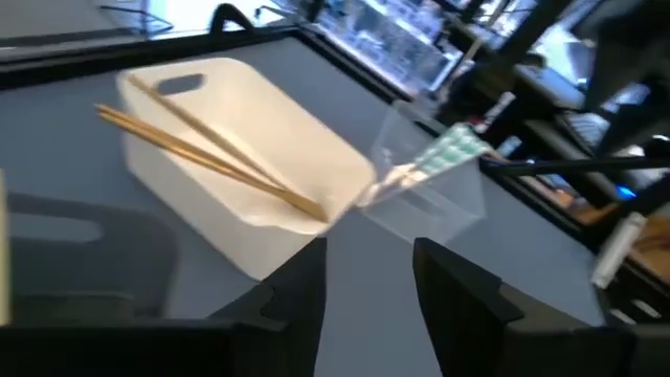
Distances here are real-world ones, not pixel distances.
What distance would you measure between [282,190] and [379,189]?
0.114m

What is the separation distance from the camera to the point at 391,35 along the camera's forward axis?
10.658 ft

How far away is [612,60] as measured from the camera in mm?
242

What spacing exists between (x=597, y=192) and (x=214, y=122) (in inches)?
36.23

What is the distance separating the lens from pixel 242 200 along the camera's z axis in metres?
0.328

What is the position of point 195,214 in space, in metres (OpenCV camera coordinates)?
(-0.115, 0.018, 0.273)

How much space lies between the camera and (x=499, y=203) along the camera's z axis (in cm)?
61.4

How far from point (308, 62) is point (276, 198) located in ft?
1.253

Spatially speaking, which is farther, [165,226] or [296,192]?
[296,192]

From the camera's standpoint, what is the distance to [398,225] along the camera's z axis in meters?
0.401

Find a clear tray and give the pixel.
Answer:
[434, 194]

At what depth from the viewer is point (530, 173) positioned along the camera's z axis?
647 mm

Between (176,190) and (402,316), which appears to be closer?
(176,190)

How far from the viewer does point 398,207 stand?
1.265 ft

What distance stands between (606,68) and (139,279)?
0.365 metres

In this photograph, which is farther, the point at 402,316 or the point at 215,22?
the point at 215,22

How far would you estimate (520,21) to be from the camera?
0.559 meters

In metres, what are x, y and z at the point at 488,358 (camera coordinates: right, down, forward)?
(0.028, 0.031, 0.063)
